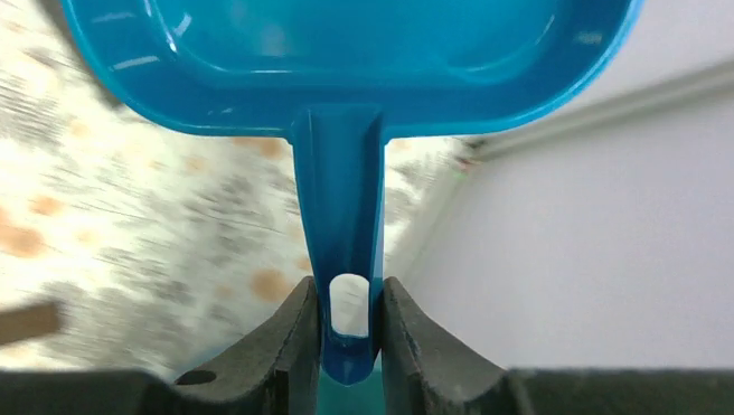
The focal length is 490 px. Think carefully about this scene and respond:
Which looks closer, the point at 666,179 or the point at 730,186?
the point at 730,186

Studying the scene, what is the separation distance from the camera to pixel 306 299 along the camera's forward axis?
12.1 cm

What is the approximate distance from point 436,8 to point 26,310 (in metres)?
0.47

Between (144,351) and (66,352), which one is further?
(144,351)

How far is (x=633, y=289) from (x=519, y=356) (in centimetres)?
11.6

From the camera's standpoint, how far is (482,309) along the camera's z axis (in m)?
0.53

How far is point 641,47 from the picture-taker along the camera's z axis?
19.48 inches

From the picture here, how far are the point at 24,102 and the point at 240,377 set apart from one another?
0.51 metres

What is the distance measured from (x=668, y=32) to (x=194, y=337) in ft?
1.84

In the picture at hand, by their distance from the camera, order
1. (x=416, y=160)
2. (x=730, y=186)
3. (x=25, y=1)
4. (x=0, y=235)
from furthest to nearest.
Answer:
(x=416, y=160) > (x=25, y=1) > (x=0, y=235) > (x=730, y=186)

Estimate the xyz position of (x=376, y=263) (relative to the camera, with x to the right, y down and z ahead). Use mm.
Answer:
(2, 15, 126)

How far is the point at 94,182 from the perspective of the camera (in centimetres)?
47.6

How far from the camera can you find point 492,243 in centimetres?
59.2

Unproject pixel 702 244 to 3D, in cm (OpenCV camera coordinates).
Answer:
(26.5, 2.9, 38.6)

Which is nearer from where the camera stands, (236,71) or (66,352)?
(236,71)

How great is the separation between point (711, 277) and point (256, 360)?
0.39 m

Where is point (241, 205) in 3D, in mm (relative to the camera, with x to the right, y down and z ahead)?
(-143, -2, 545)

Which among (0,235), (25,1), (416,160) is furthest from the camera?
(416,160)

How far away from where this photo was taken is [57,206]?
1.501 ft

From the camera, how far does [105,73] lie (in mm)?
105

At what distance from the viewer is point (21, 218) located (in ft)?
1.45

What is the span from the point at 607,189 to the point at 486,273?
0.513 ft

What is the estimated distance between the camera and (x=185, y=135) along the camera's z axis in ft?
1.72
